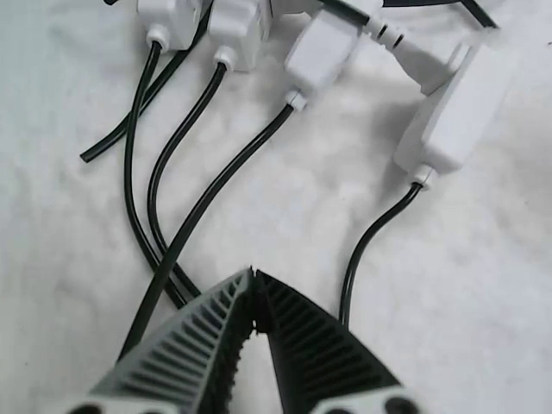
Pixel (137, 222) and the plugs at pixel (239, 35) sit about 9 cm from each other.
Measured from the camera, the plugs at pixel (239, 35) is 17 cm away.
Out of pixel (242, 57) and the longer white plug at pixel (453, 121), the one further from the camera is pixel (242, 57).
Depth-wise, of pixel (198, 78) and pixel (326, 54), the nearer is pixel (326, 54).
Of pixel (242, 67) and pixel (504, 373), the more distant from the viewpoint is pixel (242, 67).
